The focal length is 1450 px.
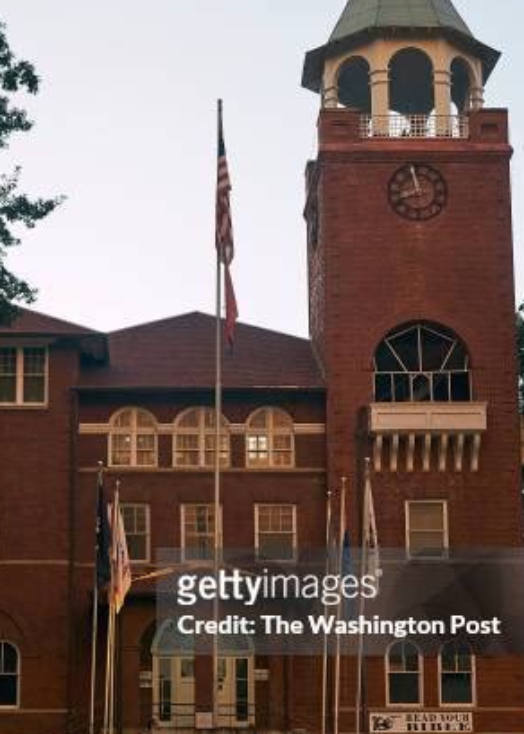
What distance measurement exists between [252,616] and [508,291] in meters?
12.8

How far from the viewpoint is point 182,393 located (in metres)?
44.8

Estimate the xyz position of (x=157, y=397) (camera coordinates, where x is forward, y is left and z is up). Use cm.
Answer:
(4488, 326, -95)

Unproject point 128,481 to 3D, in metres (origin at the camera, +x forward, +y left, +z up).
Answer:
(44.20, 4.10, -3.52)

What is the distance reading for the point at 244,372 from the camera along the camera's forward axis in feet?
151

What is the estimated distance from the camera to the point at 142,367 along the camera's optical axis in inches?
1821

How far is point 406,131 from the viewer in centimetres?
4615

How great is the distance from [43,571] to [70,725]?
464 centimetres

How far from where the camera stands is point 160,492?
44.3m

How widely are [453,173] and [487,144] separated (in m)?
1.43

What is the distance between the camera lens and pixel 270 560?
43.5 metres

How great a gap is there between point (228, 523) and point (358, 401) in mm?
5457

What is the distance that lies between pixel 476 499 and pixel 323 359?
256 inches

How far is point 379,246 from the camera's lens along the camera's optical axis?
45.3 meters

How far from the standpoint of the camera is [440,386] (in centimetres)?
4496

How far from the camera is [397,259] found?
148ft

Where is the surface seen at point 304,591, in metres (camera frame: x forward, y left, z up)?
(43.14, -1.26, -6.71)

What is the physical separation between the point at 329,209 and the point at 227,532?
1056cm
